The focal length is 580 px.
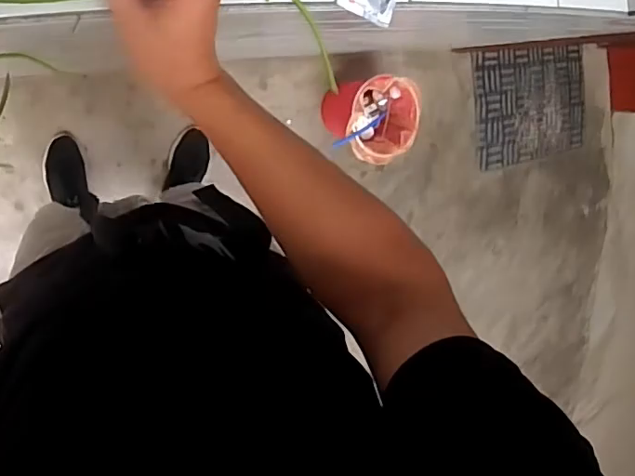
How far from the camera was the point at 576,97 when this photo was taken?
2.21 metres

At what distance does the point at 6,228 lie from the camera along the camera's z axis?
4.342 feet

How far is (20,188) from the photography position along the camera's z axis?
4.465 ft

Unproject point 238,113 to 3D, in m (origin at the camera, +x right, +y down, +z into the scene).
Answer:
(-0.058, -0.093, 0.421)

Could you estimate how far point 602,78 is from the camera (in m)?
2.29

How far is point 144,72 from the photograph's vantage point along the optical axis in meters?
0.40

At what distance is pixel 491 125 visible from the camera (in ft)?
6.63

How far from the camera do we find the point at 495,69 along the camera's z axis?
1.98 metres

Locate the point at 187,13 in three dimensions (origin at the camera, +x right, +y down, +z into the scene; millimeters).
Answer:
(-88, -158, 375)

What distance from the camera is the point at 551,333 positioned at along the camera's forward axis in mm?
2554

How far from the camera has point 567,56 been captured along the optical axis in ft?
6.97
